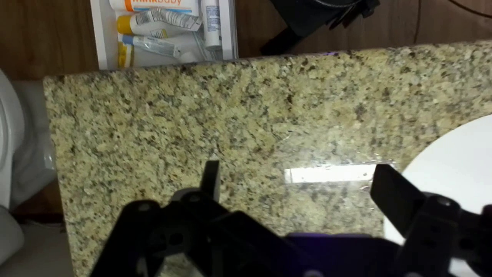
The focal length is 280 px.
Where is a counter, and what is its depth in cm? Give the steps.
Position in the image: (153, 119)
Edge pixels: (57, 178), (445, 133)
Size in the image = √((445 − 57)² + (178 − 133)²) = 391 px
Physical size ≈ 62.2 cm
Distance from the camera = focal length × physical size ÷ size in the image = 280 × 62.2 ÷ 391 = 44.5 cm
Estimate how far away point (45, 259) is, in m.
1.237
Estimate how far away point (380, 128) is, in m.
0.422
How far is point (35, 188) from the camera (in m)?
1.278
